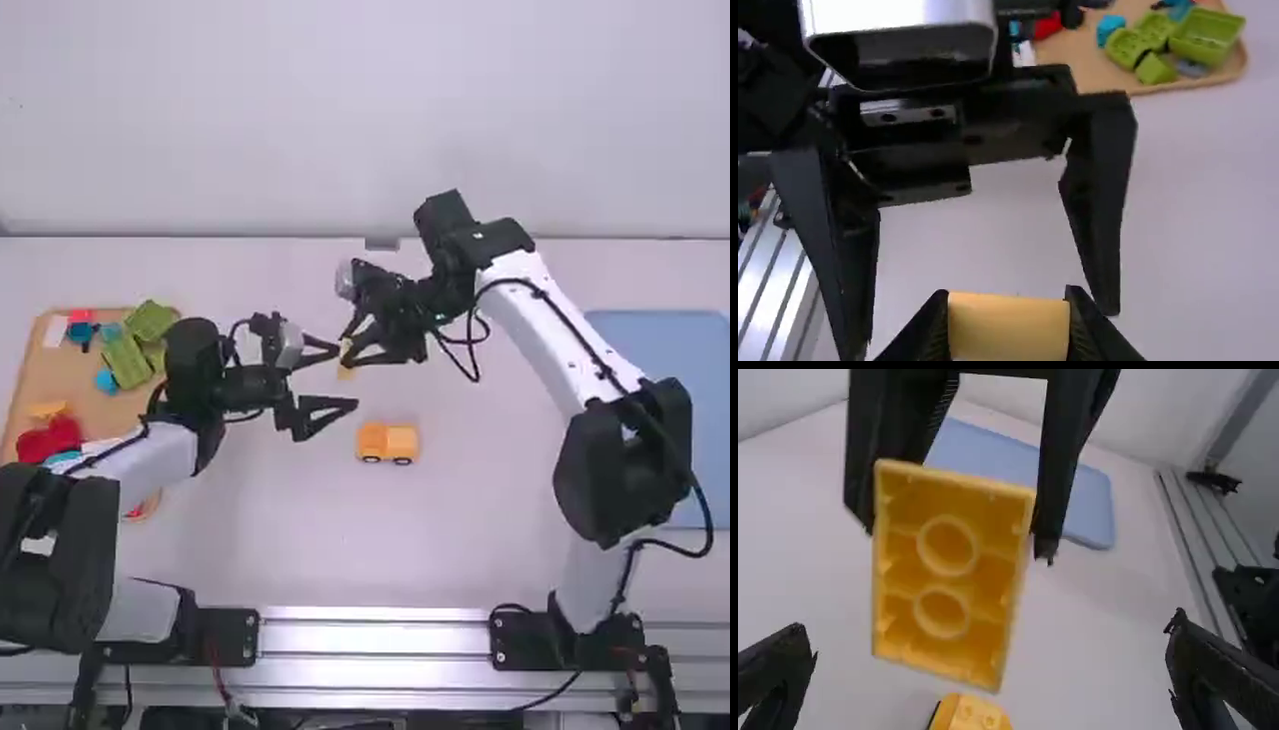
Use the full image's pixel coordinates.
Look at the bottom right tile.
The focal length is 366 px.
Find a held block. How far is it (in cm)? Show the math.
Location: (946, 572)
Opposite edges: (873, 563), (1020, 591)
Size in pixels = √((1020 − 873)² + (591 − 563)²) = 150 px
Real size ≈ 3.3 cm
Distance = focal length × real size / size in pixels = 366 × 3.3 / 150 = 8.1 cm
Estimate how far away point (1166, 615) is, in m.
0.456
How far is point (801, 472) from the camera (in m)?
0.498
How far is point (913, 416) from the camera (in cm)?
9.4
